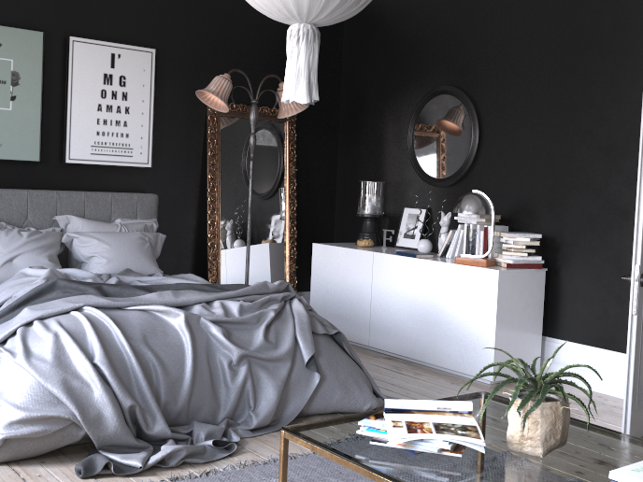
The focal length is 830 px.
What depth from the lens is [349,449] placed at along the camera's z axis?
2851mm

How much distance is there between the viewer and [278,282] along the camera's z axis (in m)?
5.78

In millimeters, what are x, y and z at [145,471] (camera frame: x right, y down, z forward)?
(-869, 1141, 4212)

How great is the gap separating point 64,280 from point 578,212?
12.3 feet

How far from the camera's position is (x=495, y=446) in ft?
9.60

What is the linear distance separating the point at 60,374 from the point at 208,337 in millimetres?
912

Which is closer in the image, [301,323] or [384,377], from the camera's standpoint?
[301,323]

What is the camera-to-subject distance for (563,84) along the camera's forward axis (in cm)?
640

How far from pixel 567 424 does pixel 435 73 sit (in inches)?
204

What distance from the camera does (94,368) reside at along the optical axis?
4.40 m

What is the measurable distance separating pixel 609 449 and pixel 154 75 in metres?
5.64

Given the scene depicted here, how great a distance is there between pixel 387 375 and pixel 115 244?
2.39 meters

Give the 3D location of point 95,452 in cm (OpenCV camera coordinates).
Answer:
(-116, 109, 440)

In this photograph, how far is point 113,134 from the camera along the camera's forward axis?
7293 mm

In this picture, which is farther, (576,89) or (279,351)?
(576,89)

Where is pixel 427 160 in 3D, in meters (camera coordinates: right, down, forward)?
(0.98, -0.75, 7.62)

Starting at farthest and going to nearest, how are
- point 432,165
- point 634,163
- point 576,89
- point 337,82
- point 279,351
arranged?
point 337,82 → point 432,165 → point 576,89 → point 634,163 → point 279,351

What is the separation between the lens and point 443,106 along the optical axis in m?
7.45

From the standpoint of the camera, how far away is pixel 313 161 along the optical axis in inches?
339

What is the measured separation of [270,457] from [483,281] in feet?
8.14

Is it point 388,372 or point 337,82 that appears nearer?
point 388,372

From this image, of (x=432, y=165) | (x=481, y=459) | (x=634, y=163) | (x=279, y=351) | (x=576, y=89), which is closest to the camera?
(x=481, y=459)

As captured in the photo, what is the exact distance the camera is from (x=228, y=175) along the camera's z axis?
794 cm
